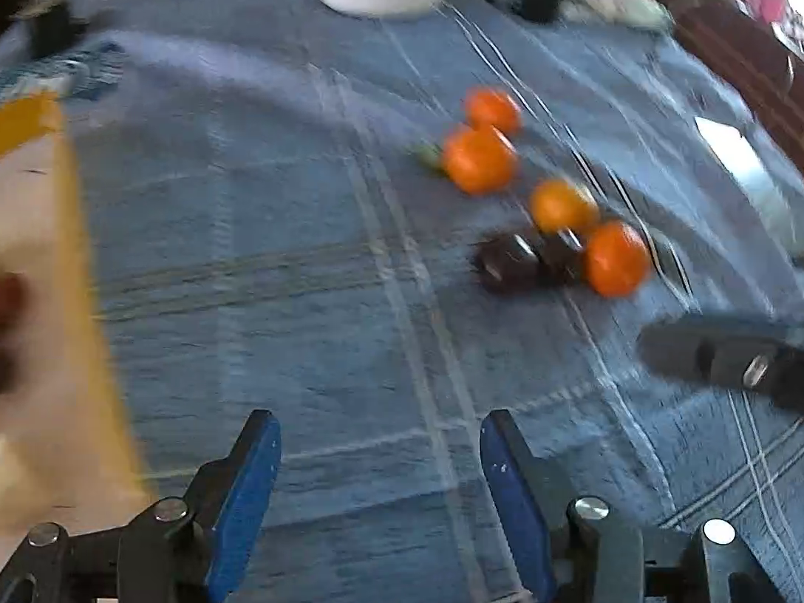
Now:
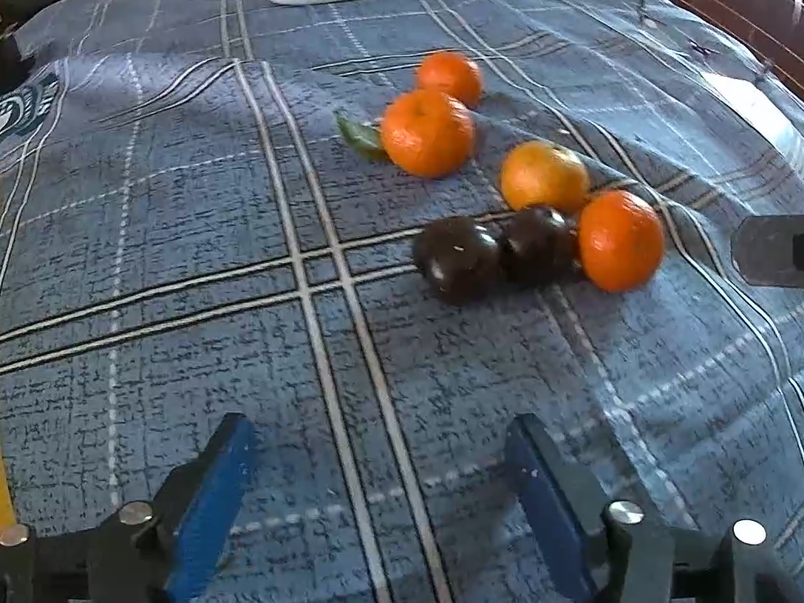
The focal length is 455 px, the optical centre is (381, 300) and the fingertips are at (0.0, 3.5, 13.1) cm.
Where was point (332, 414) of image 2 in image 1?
[415, 366]
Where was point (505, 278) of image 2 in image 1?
[536, 281]
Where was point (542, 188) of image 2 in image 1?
[563, 215]
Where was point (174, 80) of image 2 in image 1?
[249, 73]
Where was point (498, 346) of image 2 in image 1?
[529, 328]
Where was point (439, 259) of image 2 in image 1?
[492, 263]
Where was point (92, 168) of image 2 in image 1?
[180, 145]
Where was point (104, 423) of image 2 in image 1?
[226, 365]
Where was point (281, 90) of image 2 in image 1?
[352, 100]
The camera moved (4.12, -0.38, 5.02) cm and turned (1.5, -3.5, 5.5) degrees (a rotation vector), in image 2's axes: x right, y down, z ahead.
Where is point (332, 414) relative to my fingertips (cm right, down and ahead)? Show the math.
In image 1: (415, 366)
Lens distortion: small
Corrected for the turn = (415, 366) rotated by (-1.5, 3.5, -5.5) degrees = (450, 374)
Disparity in x = 450 - 332 = 118 px
Pixels from centre = 450 - 381 = 69 px
Depth = (focal length * move right - pixels from centre * move ahead) / disparity = (455 * 4.12 - 69 * 5.02) / 118 = (1874.6 - 346.38) / 118 = 1528.22 / 118 = 13.0 cm
Right of the camera = (x - centre x) * depth / focal length = (332 - 381) * 13.0 / 455 = -1.4 cm
Down from the camera = (y - centre y) * depth / focal length = (414 - 300) * 13.0 / 455 = 3.3 cm
From the fingertips = (right, down, depth) - fingertips = (-1.4, 3.3, 13.0) - (0.0, 3.5, 13.1) = (-1.4, -0.2, -0.1) cm
Would the fingertips close on that exact spot? yes
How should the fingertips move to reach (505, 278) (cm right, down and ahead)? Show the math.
In image 1: (536, 281)
Lens distortion: too large to triangulate
Depth ~ 14.6 cm
Right of the camera = (x - centre x) * depth / focal length = (505 - 381) * 14.6 / 455 = 4.0 cm
Down from the camera = (y - centre y) * depth / focal length = (278 - 300) * 14.6 / 455 = -0.7 cm
From the fingertips = (right, down, depth) - fingertips = (4.0, -0.7, 14.6) - (0.0, 3.5, 13.1) = (4.0, -4.2, 1.5) cm
Would the fingertips close on that exact spot? no
